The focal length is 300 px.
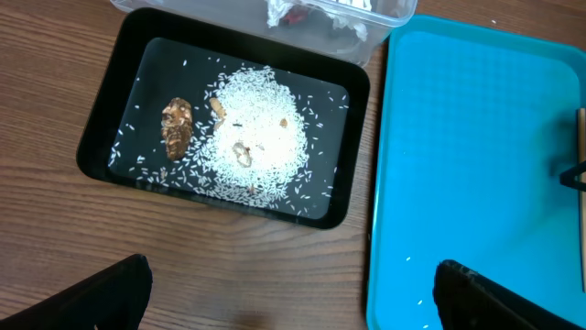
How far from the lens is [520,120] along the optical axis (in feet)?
1.295

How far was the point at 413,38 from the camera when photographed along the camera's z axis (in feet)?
1.285

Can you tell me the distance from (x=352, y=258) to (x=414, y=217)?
0.089 meters

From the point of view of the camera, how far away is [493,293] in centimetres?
7.0

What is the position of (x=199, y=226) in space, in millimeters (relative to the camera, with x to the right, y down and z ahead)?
(-103, 66, 322)

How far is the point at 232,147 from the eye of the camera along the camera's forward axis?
1.097ft

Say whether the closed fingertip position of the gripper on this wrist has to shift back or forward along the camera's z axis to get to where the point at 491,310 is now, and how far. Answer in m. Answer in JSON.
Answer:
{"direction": "back", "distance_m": 0.026}

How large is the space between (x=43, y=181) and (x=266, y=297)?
0.868 ft

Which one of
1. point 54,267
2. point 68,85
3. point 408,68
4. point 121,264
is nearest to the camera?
point 121,264

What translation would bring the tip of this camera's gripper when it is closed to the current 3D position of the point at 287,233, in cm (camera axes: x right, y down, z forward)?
(-0.7, 4.2, 23.8)

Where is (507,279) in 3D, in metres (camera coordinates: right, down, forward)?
(0.259, 0.137, 0.358)

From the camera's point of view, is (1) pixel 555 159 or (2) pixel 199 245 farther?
(1) pixel 555 159

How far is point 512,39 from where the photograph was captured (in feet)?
1.318

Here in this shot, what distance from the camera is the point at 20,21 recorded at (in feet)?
1.079

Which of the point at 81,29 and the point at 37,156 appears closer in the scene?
the point at 37,156

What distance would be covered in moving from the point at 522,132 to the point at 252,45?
1.205ft

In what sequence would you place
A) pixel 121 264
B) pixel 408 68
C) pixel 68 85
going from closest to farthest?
pixel 121 264 → pixel 68 85 → pixel 408 68

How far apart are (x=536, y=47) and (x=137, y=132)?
528mm

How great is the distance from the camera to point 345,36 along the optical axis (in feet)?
1.146

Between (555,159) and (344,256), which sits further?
(555,159)

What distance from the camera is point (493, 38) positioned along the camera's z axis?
402 mm

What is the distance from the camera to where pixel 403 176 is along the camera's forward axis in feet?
1.179

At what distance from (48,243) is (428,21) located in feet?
1.674

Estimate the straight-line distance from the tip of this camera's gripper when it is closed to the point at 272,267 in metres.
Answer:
0.245

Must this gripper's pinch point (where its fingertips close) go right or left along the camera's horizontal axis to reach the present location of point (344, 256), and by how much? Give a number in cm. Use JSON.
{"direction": "right", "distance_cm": 5.8}

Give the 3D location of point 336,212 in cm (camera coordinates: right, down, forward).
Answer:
(4.6, 5.0, 32.5)

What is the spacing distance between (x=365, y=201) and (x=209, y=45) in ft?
0.845
